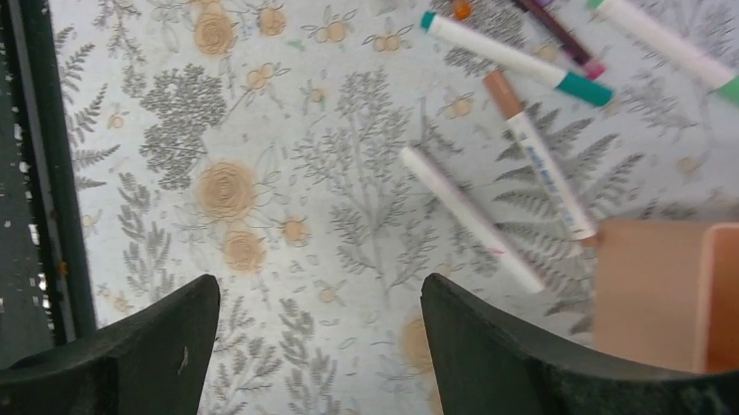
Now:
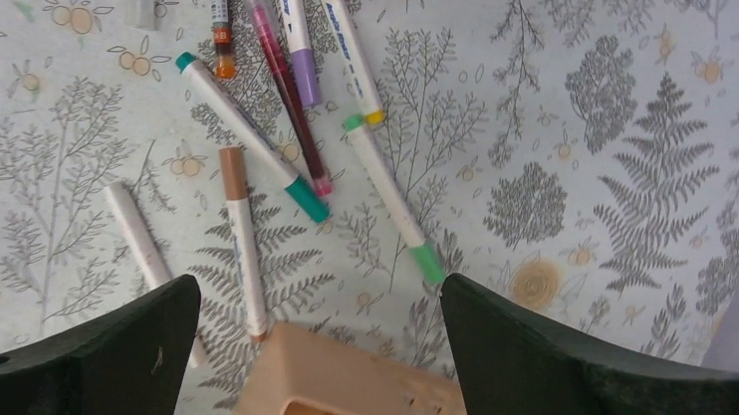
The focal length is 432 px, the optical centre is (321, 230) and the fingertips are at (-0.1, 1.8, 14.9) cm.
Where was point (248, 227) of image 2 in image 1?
[537, 136]
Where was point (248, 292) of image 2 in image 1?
[566, 196]
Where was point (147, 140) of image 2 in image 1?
[418, 100]
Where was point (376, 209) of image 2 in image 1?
[657, 69]
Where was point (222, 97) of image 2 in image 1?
[470, 31]
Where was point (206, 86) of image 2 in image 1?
[455, 27]
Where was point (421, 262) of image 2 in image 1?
[736, 99]
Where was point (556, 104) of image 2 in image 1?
out of view
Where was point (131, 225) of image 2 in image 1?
[435, 174]
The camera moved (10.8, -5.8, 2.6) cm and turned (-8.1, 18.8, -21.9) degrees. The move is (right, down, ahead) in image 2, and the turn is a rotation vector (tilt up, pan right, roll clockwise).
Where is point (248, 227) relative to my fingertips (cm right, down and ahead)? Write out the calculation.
In image 1: (537, 136)
Lens distortion: small
Without the rotation = (537, 136) rotated by (8.1, -18.8, 21.9) degrees = (414, 141)
Shift in x = 414 - 248 = 166 px
Pixels from centre = 414 - 321 = 93 px
Depth = (focal length × move right - pixels from centre × move ahead) / shift = (432 × 10.8 - 93 × 2.6) / 166 = (4665.6 - 241.8) / 166 = 4423.8 / 166 = 26.6 cm
Right of the camera = (x - centre x) × depth / focal length = (248 - 321) × 26.6 / 432 = -4.5 cm
Down from the camera = (y - centre y) × depth / focal length = (227 - 230) × 26.6 / 432 = -0.2 cm
Offset = (right, down, depth) - fingertips = (-4.5, -0.2, 26.6) - (-0.1, 1.8, 14.9) = (-4.4, -2.0, 11.7) cm
Between the fingers? no
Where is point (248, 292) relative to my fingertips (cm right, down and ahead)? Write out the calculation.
In image 1: (566, 196)
Lens distortion: small
Without the rotation = (566, 196) rotated by (8.1, -18.8, 21.9) degrees = (413, 201)
Shift in x = 413 - 248 = 165 px
Pixels from centre = 413 - 321 = 92 px
Depth = (focal length × move right - pixels from centre × move ahead) / shift = (432 × 10.8 - 92 × 2.6) / 165 = (4665.6 - 239.2) / 165 = 4426.4 / 165 = 26.8 cm
Right of the camera = (x - centre x) × depth / focal length = (248 - 321) × 26.8 / 432 = -4.5 cm
Down from the camera = (y - centre y) × depth / focal length = (292 - 230) × 26.8 / 432 = 3.8 cm
Offset = (right, down, depth) - fingertips = (-4.5, 3.8, 26.8) - (-0.1, 1.8, 14.9) = (-4.4, 2.0, 11.9) cm
Between the fingers? no
